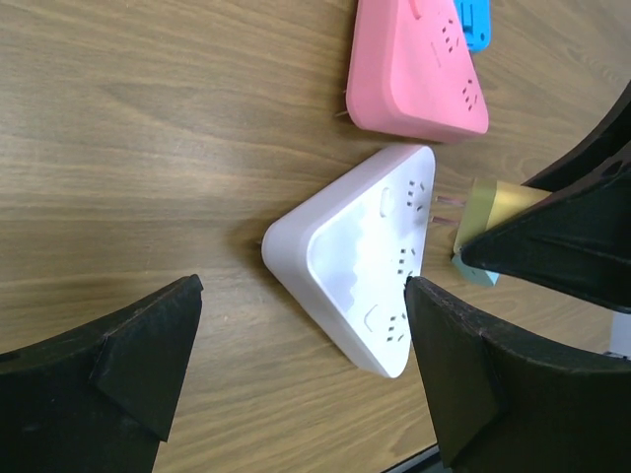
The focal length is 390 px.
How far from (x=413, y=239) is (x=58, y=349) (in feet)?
0.649

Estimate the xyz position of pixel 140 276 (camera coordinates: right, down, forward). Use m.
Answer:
(-0.082, 0.016, 0.176)

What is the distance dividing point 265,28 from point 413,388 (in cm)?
27.8

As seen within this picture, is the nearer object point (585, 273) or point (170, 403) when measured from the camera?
point (170, 403)

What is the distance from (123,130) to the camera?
0.167 meters

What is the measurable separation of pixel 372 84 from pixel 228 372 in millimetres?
172

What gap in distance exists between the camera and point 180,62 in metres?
0.179

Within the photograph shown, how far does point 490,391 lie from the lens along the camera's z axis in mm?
79

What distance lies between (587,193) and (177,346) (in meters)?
0.181

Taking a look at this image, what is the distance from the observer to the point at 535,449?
6.7cm

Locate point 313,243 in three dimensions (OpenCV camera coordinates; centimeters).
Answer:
(-0.2, 0.1, 17.2)

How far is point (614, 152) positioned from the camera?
18.9 cm

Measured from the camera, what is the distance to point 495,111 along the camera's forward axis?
350 mm

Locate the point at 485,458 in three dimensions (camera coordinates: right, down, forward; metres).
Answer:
(0.037, 0.048, 0.084)

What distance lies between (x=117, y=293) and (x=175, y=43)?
0.117 m

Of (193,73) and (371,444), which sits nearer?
(193,73)

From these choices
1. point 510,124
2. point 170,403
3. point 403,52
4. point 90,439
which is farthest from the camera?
point 510,124

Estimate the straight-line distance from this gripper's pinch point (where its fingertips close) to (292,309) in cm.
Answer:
8.6

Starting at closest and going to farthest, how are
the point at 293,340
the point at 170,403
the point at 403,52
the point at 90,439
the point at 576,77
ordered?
the point at 90,439
the point at 170,403
the point at 403,52
the point at 293,340
the point at 576,77

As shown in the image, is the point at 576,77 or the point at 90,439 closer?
the point at 90,439

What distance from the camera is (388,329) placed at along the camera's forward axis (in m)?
0.229

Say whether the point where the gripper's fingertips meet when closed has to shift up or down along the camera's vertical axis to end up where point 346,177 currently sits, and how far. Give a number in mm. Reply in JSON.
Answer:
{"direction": "up", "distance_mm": 53}

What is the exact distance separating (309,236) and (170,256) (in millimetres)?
69

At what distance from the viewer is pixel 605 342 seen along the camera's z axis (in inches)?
24.32

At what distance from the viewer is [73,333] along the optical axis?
0.091 metres

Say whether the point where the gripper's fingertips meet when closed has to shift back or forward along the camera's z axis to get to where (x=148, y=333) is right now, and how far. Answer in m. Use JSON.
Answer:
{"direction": "back", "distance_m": 0.043}

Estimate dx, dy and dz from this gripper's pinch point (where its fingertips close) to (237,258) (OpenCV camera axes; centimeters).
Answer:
(-3.7, -0.7, 5.6)
